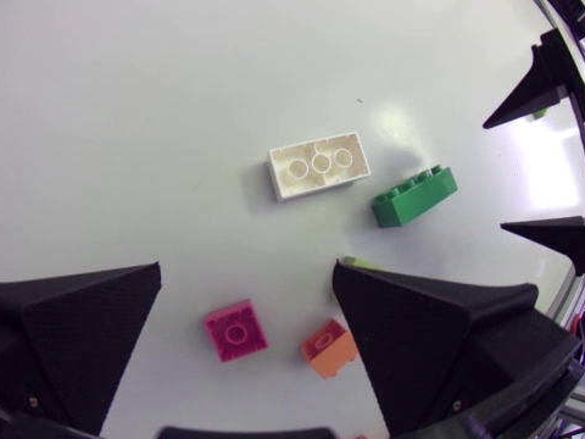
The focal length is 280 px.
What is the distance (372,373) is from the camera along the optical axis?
8.4cm

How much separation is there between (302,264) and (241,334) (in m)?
0.063

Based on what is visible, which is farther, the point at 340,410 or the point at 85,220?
the point at 340,410

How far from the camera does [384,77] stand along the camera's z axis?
0.706 ft

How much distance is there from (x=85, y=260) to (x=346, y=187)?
20.2 centimetres

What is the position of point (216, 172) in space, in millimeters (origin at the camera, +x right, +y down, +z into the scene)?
(-52, -32, 184)

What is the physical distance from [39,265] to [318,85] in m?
0.274

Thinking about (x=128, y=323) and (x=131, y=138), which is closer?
(x=128, y=323)

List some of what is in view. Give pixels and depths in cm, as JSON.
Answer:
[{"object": "small red brick", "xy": [235, 329], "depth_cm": 16.2}, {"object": "small orange brick", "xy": [329, 348], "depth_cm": 15.9}]

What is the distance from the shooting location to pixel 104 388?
0.059m

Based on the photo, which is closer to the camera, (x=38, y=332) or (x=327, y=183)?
(x=38, y=332)

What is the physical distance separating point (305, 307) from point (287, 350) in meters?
0.035

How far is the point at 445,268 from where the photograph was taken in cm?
21.3

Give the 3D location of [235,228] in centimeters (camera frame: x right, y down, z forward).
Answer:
(-3.8, 0.6, 18.4)

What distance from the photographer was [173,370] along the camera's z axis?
6.65 inches

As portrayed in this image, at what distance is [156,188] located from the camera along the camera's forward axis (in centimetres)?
17.6

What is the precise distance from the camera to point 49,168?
159 mm

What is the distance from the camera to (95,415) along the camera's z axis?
0.168 feet
